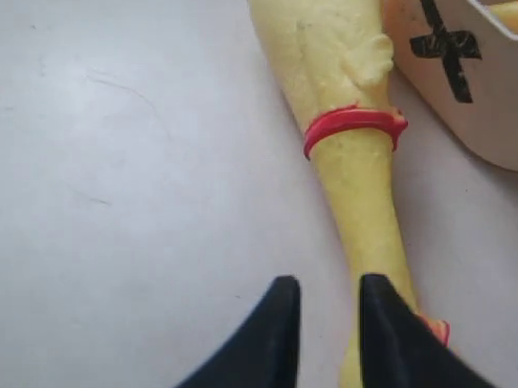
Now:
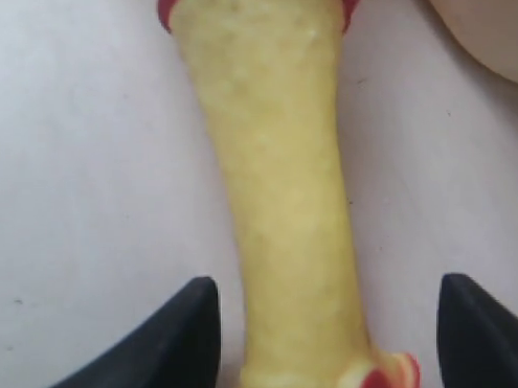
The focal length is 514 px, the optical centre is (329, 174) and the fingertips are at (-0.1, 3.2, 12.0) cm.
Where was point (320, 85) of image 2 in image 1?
[382, 176]
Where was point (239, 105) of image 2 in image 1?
[344, 189]
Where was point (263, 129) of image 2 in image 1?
[355, 199]
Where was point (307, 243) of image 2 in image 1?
[380, 250]
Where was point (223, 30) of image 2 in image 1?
[335, 156]
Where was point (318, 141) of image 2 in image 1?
[382, 203]
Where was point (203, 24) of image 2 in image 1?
[326, 154]
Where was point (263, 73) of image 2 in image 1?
[354, 174]
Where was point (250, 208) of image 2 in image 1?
[353, 237]
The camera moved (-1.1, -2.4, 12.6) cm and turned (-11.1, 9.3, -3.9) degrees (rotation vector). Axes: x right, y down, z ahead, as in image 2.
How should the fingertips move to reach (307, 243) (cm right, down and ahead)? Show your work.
In image 1: (380, 250)
Lens distortion: small
Corrected for the turn = (380, 250) rotated by (11.1, -9.3, 3.9) degrees = (294, 150)
Parallax in y = 150 − 243 = -93 px
Pixels from centre = 150 − 174 = -24 px
Depth = (focal length × move down − pixels from centre × move ahead) / parallax = (514 × (-2.4) − (-24) × 12.6) / (-93) = (-1233.6 − (-302.4)) / (-93) = -931.2 / (-93) = 10.0 cm
Right of the camera = (x − centre x) × depth / focal length = (307 − 329) × 10.0 / 514 = -0.4 cm
Down from the camera = (y − centre y) × depth / focal length = (243 − 174) × 10.0 / 514 = 1.3 cm
Offset = (right, down, depth) − fingertips = (-0.4, 1.3, 10.0) − (-0.1, 3.2, 12.0) = (-0.3, -1.9, -2.0) cm
Between the fingers? no
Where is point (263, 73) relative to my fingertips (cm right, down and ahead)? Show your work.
In image 1: (354, 174)
Lens distortion: small, but the point shifts too little to triangulate reliably
Depth ≈ 10.4 cm
Right of the camera = (x − centre x) × depth / focal length = (263 − 329) × 10.4 / 514 = -1.3 cm
Down from the camera = (y − centre y) × depth / focal length = (73 − 174) × 10.4 / 514 = -2.0 cm
Offset = (right, down, depth) − fingertips = (-1.3, -2.0, 10.4) − (-0.1, 3.2, 12.0) = (-1.2, -5.2, -1.6) cm
Between the fingers? no
